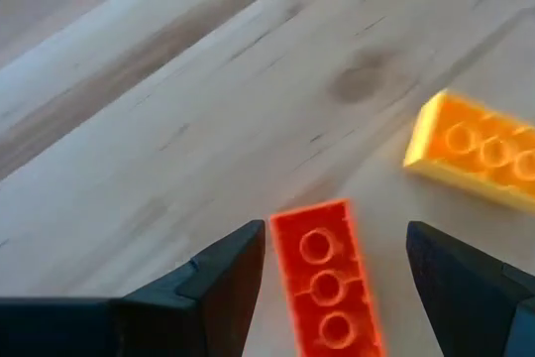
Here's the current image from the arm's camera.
<question>Relative move from jaws to the orange block at [337, 330] in millimetres?</question>
<answer>1 millimetre to the left; 40 millimetres down; 1 millimetre back</answer>
